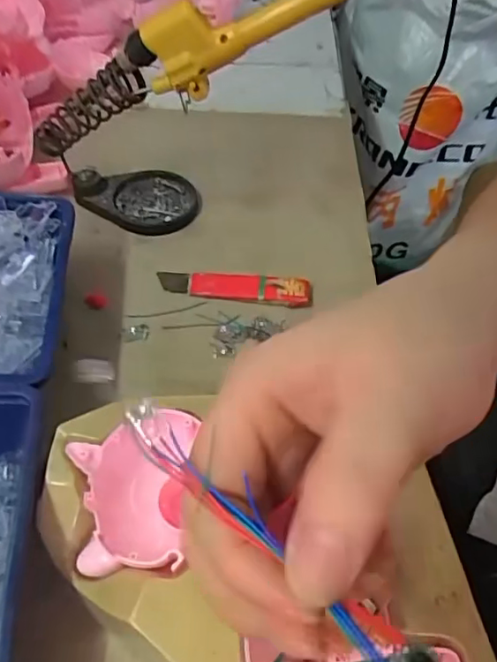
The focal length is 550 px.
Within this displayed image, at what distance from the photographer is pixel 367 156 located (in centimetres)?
81.1

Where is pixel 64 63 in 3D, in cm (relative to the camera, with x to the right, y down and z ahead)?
(-17.1, -25.0, 52.9)

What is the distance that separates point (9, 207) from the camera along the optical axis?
0.355 m

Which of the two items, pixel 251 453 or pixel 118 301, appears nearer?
pixel 251 453

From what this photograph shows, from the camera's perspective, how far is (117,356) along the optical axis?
0.356 metres

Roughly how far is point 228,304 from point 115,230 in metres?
0.115

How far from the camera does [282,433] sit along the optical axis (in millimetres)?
145

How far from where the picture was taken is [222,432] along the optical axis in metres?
0.141

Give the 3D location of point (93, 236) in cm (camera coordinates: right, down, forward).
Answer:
(-11.8, -7.1, 42.5)

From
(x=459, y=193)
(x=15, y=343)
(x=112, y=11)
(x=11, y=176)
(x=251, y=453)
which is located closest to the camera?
(x=251, y=453)

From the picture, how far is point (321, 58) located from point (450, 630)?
0.606 metres

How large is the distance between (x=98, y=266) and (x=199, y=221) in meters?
0.087

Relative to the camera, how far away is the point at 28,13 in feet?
1.752

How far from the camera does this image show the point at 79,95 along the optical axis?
0.386 metres

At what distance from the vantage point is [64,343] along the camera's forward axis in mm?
363

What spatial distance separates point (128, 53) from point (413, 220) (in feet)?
2.039

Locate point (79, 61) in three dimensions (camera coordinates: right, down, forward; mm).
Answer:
(-160, -255, 537)

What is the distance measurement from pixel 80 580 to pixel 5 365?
12.2 centimetres

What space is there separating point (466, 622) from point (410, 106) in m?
0.666

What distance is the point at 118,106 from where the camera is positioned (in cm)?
38.0

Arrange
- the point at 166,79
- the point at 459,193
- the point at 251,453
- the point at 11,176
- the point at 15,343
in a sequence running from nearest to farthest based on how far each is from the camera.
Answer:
1. the point at 251,453
2. the point at 15,343
3. the point at 166,79
4. the point at 11,176
5. the point at 459,193

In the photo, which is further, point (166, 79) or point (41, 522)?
point (166, 79)

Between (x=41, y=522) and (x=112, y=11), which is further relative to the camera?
(x=112, y=11)
